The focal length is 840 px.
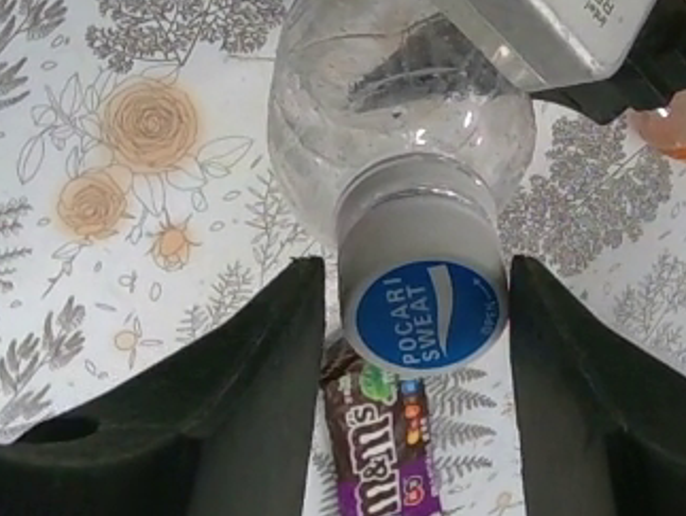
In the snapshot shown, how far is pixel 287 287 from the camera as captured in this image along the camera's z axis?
12.8cm

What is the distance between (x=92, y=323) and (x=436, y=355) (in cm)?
26.9

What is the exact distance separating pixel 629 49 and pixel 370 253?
0.063 m

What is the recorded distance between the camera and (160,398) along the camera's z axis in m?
0.088

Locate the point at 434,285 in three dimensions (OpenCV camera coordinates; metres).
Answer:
(0.015, 0.004, 0.137)

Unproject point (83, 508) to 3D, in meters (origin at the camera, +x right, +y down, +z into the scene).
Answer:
(-0.014, 0.014, 0.050)

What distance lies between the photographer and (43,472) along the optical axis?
0.046m

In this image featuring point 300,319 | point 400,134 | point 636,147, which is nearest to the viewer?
point 300,319

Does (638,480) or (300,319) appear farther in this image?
(300,319)

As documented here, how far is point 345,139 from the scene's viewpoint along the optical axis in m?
0.165

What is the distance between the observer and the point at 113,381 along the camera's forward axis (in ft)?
1.294

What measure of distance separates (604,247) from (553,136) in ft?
0.244

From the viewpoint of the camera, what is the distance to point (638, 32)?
15.1 cm

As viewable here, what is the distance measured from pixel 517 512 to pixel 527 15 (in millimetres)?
405

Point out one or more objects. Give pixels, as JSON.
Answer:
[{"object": "clear bottle", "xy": [381, 107]}]

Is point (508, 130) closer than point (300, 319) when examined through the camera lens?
No

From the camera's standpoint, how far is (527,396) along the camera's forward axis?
11.8 centimetres

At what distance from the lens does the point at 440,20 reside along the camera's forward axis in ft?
0.550
